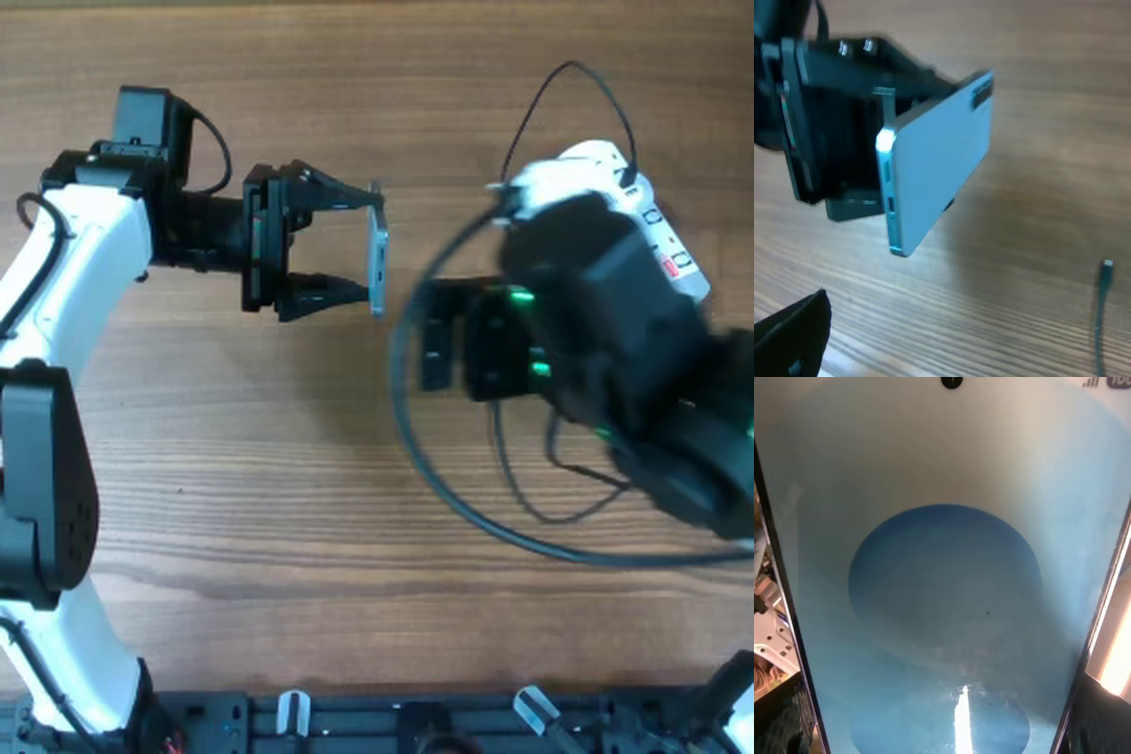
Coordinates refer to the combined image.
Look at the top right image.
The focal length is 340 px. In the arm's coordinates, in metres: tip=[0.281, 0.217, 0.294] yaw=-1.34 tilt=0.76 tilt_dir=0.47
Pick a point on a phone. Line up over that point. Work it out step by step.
Phone: pixel (940, 157)
Spot straight below the gripper: (1054, 299)
Gap right in the picture ≈ -0.044 m
Gap up in the picture ≈ 0.076 m
Picture right, in the arm's axes = (cos(yaw), sin(yaw)) = (cos(-1.34), sin(-1.34)) = (0.229, -0.973)
Picture up, in the arm's axes = (-sin(yaw), cos(yaw)) = (0.973, 0.229)
Move = gap right × picture right + gap up × picture up = -0.044 × (0.229, -0.973) + 0.076 × (0.973, 0.229) = (0.064, 0.060) m
Target = tip + move = (0.281, 0.217) + (0.064, 0.060) = (0.345, 0.277) m
Distance to move = √(0.064² + 0.060²) = 0.088 m
Lined up before moving (within 0.02 m)? 0.088 ≥ 0.02, so no
